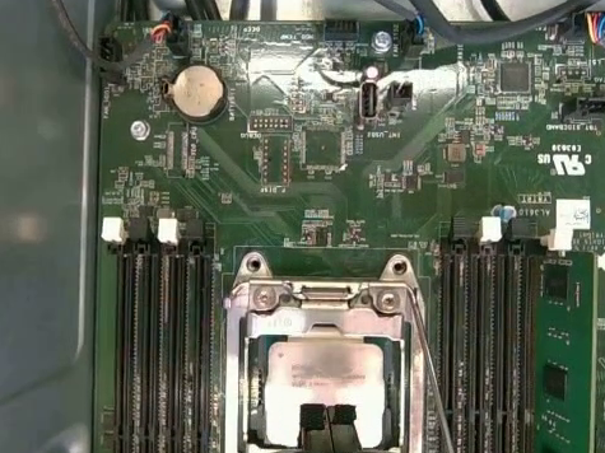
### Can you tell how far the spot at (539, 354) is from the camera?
18.2 centimeters

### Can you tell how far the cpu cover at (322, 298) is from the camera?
18.9 centimeters

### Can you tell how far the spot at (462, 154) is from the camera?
19.3 centimeters

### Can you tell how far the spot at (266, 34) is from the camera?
19.9 centimeters

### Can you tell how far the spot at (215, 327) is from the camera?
19.5 centimeters

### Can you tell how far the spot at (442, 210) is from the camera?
19.5 centimeters

